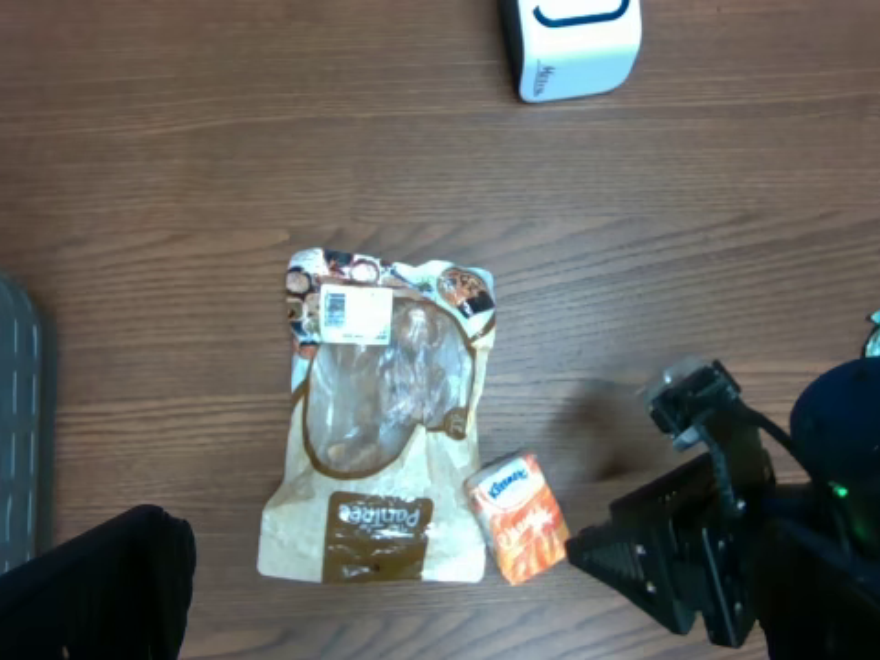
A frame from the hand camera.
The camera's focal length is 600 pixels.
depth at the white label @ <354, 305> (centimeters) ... 41.0
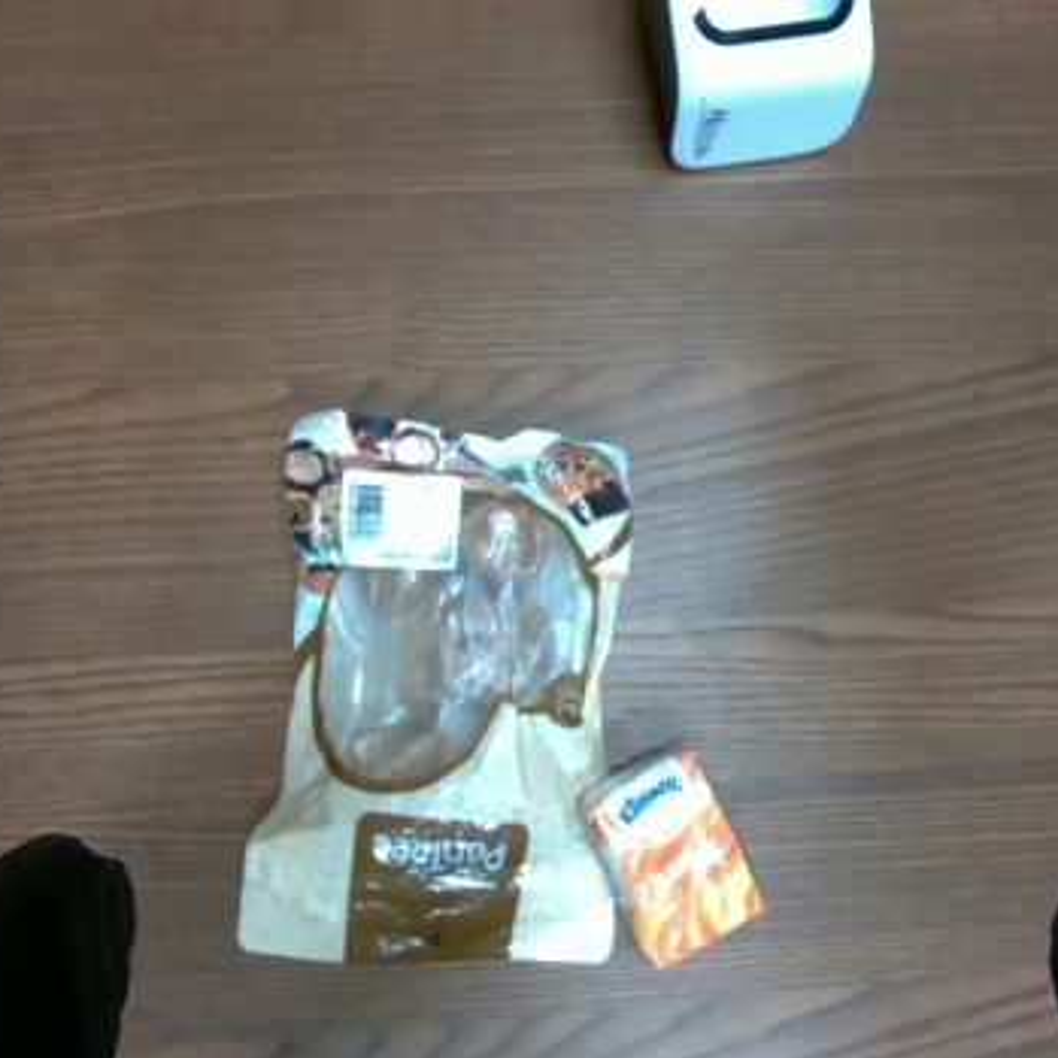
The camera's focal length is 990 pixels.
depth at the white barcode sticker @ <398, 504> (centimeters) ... 41.0
